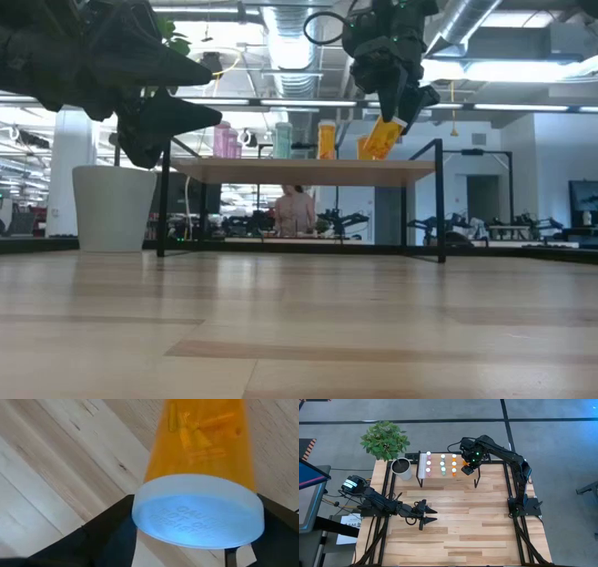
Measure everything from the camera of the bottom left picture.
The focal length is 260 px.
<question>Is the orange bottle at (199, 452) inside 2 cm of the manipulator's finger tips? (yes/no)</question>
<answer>No</answer>
